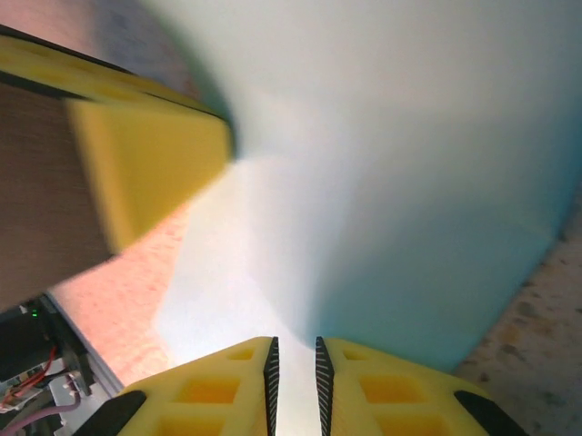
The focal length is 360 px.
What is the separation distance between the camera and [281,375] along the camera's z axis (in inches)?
4.85

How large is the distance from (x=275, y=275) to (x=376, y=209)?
0.043m

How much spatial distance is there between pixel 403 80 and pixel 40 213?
0.077 metres

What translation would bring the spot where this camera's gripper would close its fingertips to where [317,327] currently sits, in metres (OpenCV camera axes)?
(0.006, -0.004, 0.009)

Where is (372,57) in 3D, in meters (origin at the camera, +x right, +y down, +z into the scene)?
(0.015, -0.031, 0.067)

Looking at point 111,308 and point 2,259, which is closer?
point 2,259

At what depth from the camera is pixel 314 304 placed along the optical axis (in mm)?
100

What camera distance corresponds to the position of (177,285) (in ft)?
0.520

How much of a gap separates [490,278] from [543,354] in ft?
0.052

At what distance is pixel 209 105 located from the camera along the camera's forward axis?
0.105m

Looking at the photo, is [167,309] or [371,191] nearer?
[371,191]

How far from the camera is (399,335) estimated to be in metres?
0.083

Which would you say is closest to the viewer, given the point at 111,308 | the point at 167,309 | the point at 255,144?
the point at 255,144

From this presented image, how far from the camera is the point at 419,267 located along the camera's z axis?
0.242ft

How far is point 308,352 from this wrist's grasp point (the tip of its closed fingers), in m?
0.017

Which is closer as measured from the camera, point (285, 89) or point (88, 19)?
point (285, 89)

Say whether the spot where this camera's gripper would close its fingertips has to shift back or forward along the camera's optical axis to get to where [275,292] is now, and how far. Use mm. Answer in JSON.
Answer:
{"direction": "forward", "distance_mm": 18}

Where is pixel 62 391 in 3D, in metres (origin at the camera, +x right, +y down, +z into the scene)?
(-0.282, 0.209, 0.432)

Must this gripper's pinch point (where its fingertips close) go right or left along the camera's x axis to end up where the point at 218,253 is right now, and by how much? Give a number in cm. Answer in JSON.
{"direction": "left", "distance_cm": 2.7}

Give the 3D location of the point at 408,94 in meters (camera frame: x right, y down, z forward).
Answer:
(0.021, -0.023, 0.065)

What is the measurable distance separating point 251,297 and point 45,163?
72mm

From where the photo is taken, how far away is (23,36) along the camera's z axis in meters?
0.096

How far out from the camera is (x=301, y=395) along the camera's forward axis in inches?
4.67

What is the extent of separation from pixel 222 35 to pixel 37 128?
2.00 inches

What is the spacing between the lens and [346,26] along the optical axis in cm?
6.9

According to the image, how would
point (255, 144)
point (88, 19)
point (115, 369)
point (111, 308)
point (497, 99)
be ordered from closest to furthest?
point (497, 99) → point (255, 144) → point (88, 19) → point (111, 308) → point (115, 369)

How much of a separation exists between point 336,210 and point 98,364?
1.173ft
